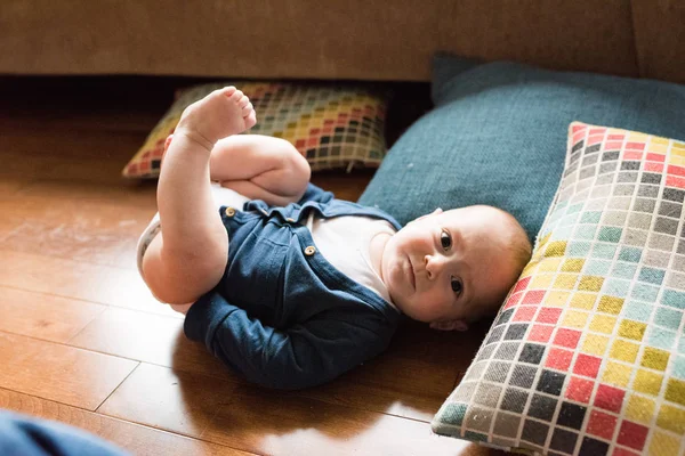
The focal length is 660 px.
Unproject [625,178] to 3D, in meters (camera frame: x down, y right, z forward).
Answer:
(-0.08, 0.43, 1.01)

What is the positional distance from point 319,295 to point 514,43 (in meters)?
0.83

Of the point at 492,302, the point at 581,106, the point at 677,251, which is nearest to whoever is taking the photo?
the point at 677,251

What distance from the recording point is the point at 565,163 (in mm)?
1151

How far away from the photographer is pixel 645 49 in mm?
1419

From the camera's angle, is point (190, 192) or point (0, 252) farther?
point (0, 252)

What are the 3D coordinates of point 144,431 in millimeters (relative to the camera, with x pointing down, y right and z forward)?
(307, -298, 1001)

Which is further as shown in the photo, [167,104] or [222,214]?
[167,104]

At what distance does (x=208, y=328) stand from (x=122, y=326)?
0.27m

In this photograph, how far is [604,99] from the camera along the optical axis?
4.25 ft

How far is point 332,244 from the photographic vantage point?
3.76 feet

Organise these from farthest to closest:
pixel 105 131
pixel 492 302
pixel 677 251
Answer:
pixel 105 131, pixel 492 302, pixel 677 251

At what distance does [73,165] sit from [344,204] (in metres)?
0.87

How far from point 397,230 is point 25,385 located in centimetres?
68

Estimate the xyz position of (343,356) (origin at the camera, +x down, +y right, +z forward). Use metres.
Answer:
(0.20, 0.00, 1.03)

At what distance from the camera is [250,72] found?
67.9 inches

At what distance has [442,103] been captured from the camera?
1518 mm

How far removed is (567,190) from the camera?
1080 mm

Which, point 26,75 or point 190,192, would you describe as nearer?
point 190,192

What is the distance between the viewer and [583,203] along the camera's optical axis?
3.34 feet

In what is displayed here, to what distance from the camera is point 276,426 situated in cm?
100

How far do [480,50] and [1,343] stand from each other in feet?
3.86

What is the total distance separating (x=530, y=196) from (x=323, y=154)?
21.9 inches
